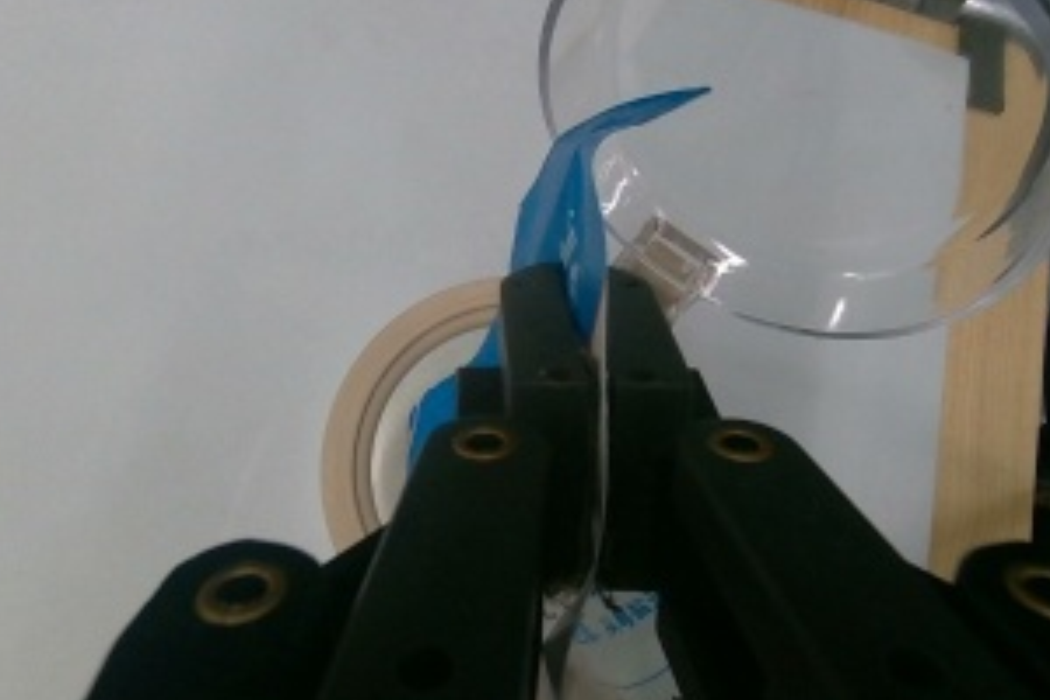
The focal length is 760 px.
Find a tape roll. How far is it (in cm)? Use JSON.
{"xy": [418, 351], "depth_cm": 15.7}
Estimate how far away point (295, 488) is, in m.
0.237
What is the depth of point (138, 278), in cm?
24.5
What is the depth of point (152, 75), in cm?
26.1
